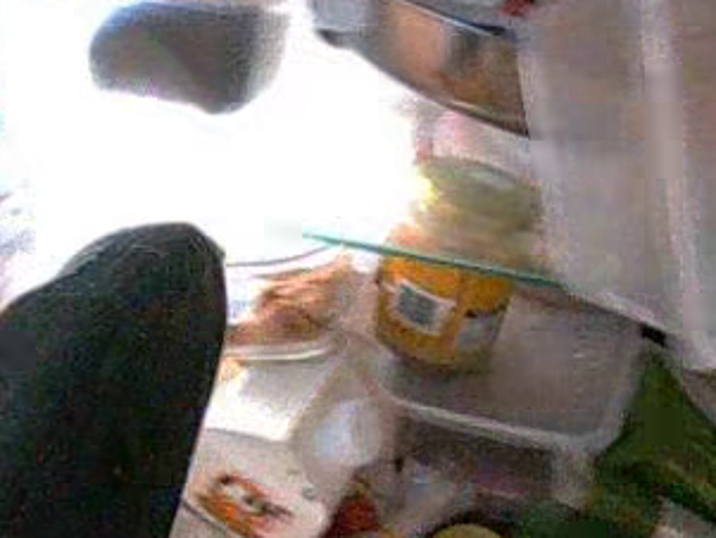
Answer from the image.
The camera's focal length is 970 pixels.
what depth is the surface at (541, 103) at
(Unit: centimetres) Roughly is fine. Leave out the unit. 26
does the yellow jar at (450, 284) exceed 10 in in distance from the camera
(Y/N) Y.
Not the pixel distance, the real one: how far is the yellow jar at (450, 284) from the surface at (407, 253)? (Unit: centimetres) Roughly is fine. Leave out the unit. 3
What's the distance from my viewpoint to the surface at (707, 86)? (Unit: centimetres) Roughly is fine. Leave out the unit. 25
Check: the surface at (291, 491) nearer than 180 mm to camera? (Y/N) N.
